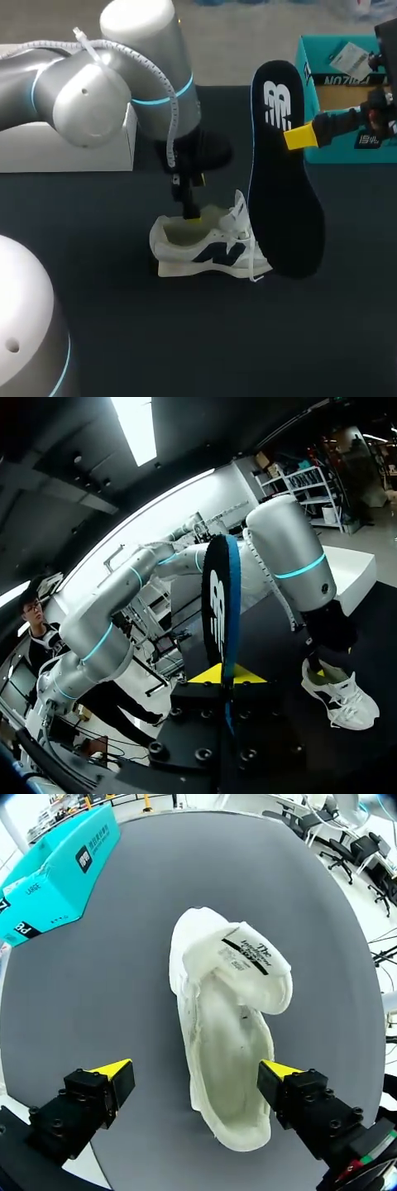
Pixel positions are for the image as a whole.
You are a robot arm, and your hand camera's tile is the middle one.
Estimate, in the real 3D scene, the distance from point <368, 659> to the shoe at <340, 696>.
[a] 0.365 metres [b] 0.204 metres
b
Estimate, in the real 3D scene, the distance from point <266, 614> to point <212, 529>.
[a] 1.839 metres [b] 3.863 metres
b
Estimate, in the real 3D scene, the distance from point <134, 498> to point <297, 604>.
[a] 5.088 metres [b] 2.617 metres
a
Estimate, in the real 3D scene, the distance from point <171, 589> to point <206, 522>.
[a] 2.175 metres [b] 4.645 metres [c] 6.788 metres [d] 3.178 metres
a
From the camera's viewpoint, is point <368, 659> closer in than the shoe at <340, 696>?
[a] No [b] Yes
a
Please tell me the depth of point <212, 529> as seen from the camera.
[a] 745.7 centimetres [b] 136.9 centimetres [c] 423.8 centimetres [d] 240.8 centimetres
c
